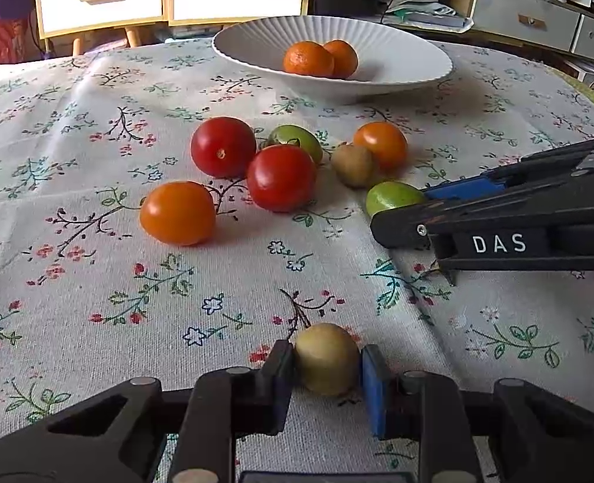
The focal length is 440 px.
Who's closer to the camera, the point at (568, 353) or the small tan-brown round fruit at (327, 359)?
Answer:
The nearer one is the small tan-brown round fruit at (327, 359).
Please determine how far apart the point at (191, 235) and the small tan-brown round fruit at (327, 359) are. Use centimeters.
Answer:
I get 9.8 cm.
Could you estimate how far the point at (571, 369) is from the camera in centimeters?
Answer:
The depth is 15.9 cm.
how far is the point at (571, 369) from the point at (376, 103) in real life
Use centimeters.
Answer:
Straight line: 25.9 cm.
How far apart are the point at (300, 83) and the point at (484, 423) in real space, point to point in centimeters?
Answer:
It's about 26.1 cm.
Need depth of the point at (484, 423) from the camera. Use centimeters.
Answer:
Somewhere near 8.7 cm.
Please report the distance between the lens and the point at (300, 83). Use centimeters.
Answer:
Roughly 29.4 cm.
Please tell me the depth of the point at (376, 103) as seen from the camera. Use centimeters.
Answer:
It's 34.6 cm away.
